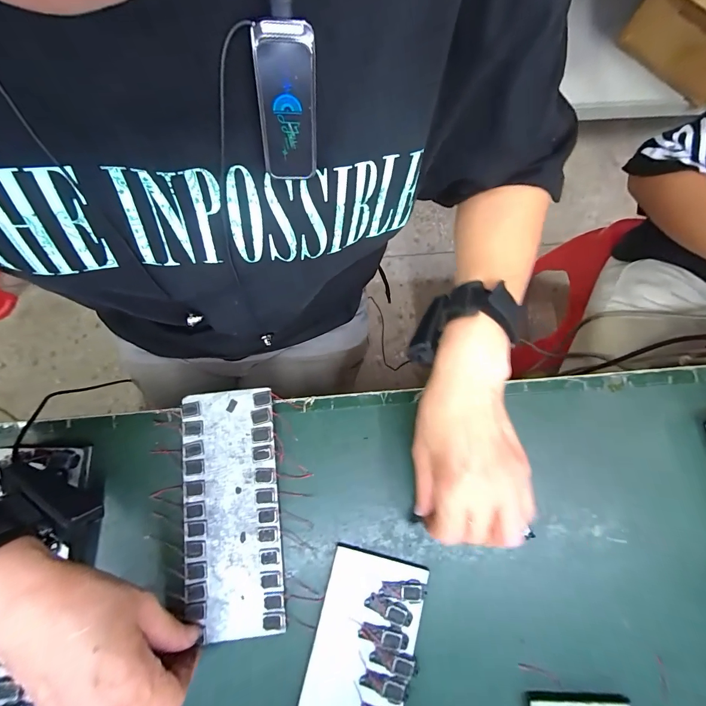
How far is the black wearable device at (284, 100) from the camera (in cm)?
17.0
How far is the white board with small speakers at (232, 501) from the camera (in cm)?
30.4
